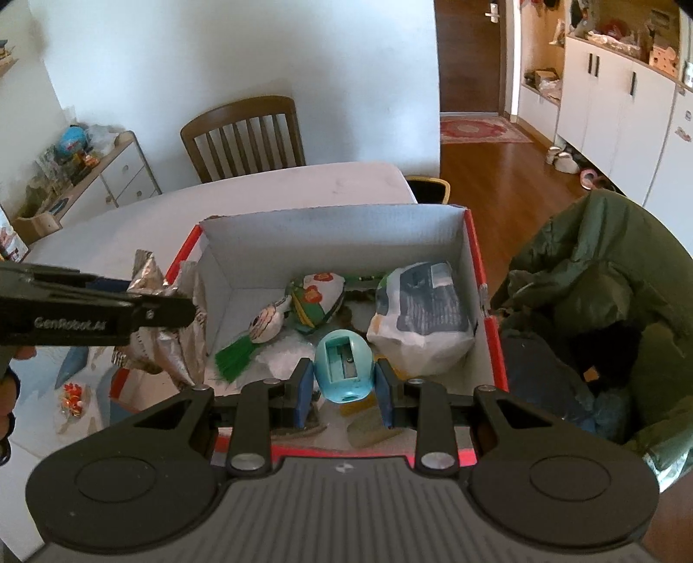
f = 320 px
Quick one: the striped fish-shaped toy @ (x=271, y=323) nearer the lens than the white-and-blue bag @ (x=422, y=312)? No
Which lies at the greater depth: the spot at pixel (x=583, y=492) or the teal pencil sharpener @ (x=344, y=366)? The teal pencil sharpener @ (x=344, y=366)
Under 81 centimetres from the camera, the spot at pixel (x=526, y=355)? Yes
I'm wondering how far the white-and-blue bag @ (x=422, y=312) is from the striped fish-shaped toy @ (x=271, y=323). 13.8 centimetres
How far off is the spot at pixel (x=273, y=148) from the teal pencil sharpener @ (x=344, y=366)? 115.9 centimetres
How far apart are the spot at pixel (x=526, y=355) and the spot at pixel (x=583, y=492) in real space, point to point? 52.5 centimetres
